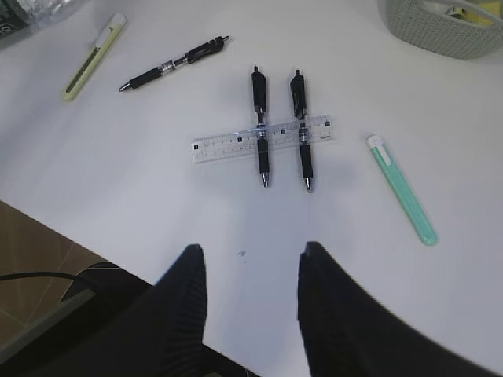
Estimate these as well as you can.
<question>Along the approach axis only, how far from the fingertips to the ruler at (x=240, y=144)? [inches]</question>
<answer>12.3</answer>
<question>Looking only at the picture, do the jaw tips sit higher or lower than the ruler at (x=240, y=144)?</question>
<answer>lower</answer>
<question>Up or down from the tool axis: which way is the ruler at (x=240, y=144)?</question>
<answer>down</answer>
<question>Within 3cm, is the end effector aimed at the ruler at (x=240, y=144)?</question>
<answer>no</answer>
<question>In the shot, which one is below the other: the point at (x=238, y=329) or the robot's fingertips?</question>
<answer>the point at (x=238, y=329)</answer>
